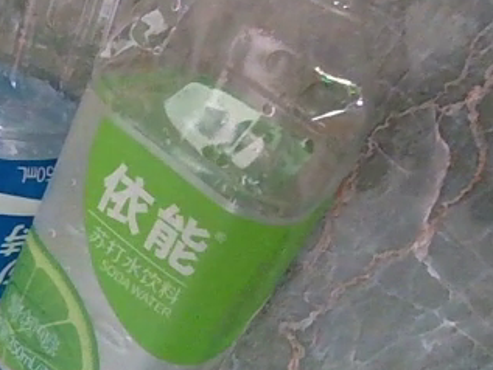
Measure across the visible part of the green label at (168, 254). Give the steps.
Real size: about 4.3 cm
Edges: (86, 217), (266, 298)
Size in pixels = sqrt((266 - 86)^2 + (298 - 217)^2) = 197 px
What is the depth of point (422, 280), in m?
0.159
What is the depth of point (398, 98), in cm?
15.5
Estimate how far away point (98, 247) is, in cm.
12.7
